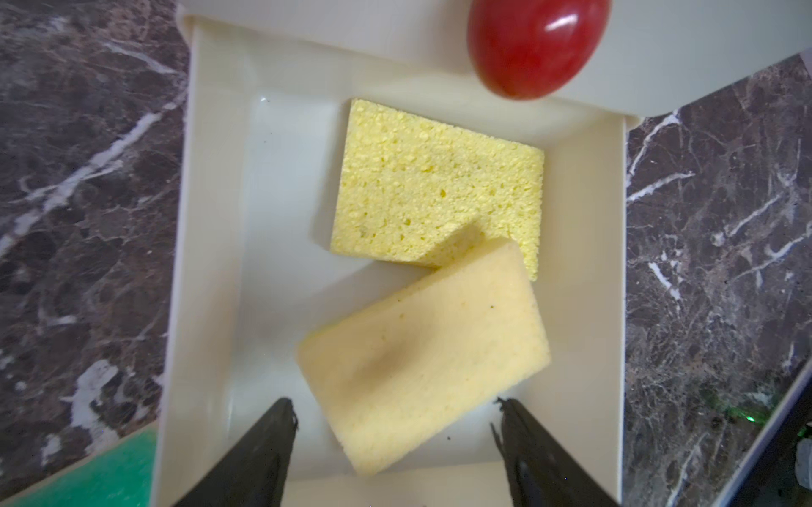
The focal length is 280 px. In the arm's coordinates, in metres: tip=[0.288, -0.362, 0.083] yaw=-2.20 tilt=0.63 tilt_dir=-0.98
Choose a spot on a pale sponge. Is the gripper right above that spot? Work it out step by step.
Pale sponge: pixel (421, 347)
Where the gripper would land: (379, 383)
Error right in the image ~ 0.019 m
Error up in the image ~ 0.014 m
Image right, in the arm's axes = (cos(yaw), sin(yaw)) = (cos(-2.20), sin(-2.20)) = (-0.589, -0.808)
Image up, in the arm's axes = (-sin(yaw), cos(yaw)) = (0.808, -0.589)
Move = error right * image right + error up * image up = 0.019 * (-0.589, -0.808) + 0.014 * (0.808, -0.589) = (0.000, -0.024) m
Target = tip + move = (0.288, -0.362) + (0.000, -0.024) = (0.288, -0.386) m
Length of the move = sqrt(0.000**2 + (-0.024)**2) = 0.024 m
Lined up (within 0.02 m)? 0.024 >= 0.02, so no
